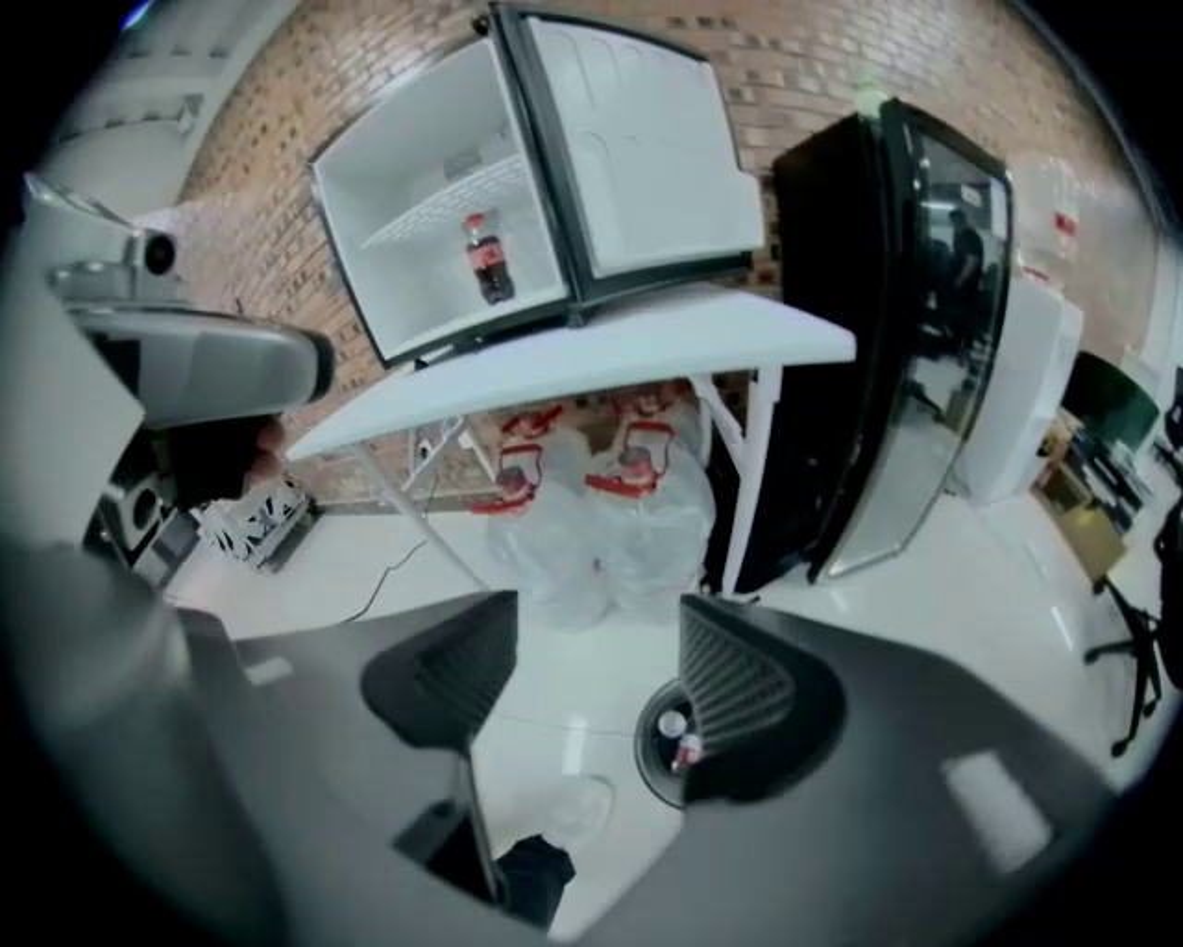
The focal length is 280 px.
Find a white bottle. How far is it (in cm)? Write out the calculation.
Pixel: (651, 498)
Edge pixels: (595, 533), (713, 509)
Apparent size = sqrt((713 - 595)^2 + (533 - 509)^2) = 120 px
Physical size ≈ 21.9 cm
Depth = focal length * physical size / apparent size = 280 * 21.9 / 120 = 51.1 cm
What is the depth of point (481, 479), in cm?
120.9
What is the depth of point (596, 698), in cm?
60.3
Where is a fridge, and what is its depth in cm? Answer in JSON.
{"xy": [610, 224], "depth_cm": 26.1}
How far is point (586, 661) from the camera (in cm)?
68.6
